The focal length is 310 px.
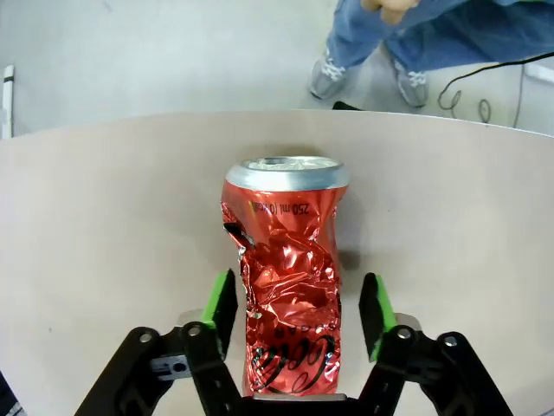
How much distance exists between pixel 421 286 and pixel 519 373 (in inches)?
6.38

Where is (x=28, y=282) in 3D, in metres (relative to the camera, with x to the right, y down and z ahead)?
(-0.186, 0.052, 0.178)

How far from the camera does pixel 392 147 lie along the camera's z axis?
14.9 cm

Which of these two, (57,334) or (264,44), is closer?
(57,334)

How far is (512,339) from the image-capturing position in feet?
0.581

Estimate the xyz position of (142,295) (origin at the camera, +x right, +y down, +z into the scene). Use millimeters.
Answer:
(-82, 50, 174)

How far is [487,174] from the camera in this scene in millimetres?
150

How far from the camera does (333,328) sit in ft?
0.413

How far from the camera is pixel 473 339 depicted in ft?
0.579

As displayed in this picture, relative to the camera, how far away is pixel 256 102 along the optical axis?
928 mm

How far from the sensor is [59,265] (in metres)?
0.172

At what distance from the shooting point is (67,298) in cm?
17.9

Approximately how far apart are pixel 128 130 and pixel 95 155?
2.6cm

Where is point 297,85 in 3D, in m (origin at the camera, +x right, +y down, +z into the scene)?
(0.063, -0.394, 0.919)

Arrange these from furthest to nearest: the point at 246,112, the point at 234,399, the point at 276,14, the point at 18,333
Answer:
the point at 276,14
the point at 18,333
the point at 246,112
the point at 234,399

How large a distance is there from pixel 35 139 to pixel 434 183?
0.239 metres

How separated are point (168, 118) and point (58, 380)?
25.1 centimetres

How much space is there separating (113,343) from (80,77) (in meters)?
1.111

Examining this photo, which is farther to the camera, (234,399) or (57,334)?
(57,334)

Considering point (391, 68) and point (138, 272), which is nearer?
point (138, 272)

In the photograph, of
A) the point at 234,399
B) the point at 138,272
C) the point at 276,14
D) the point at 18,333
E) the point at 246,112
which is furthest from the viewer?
the point at 276,14

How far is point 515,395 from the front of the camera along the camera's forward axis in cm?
19.5

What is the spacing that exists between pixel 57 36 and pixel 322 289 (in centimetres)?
135.6
